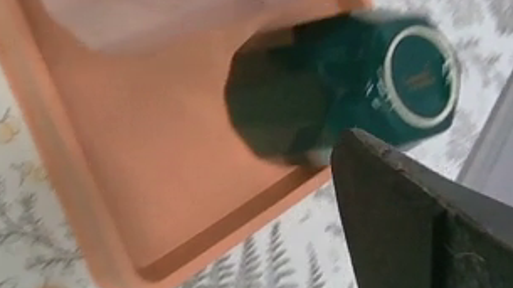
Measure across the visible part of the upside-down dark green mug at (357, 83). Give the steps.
Actual size ≈ 12.7 cm
Edges: (228, 109), (457, 64)
Size in pixels = √((457 - 228)² + (109 - 64)²) = 233 px
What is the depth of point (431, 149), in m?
0.486
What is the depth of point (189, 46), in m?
0.389
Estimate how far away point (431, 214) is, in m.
0.095
